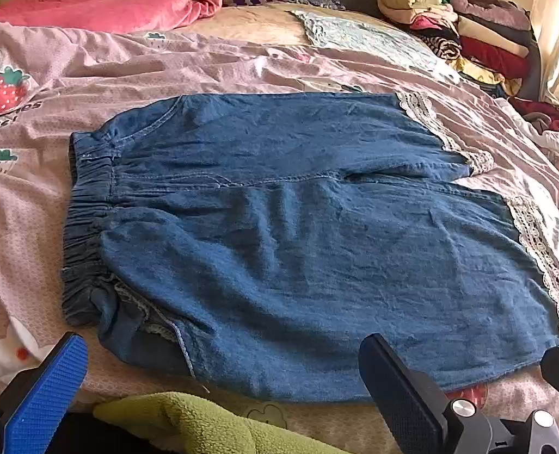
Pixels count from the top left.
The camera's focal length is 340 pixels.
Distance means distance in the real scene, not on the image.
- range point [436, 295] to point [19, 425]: 26.6 cm
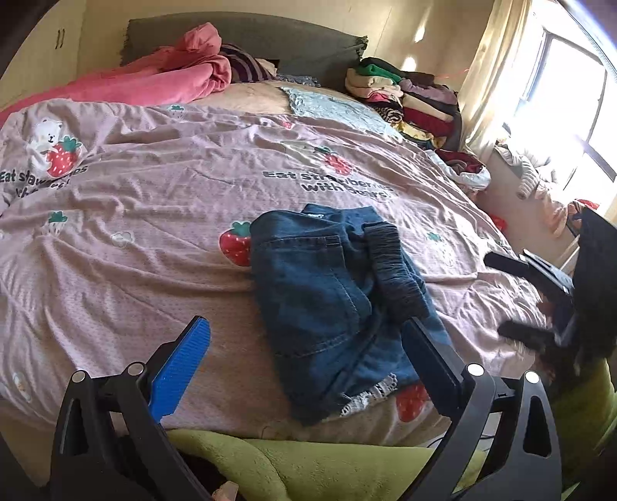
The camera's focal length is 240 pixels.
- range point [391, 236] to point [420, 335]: 13.9 cm
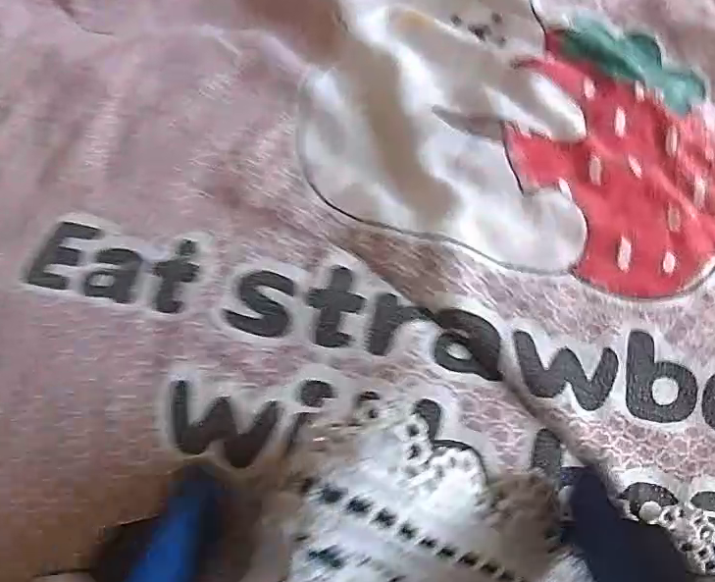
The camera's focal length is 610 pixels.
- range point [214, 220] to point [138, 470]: 6.7 cm
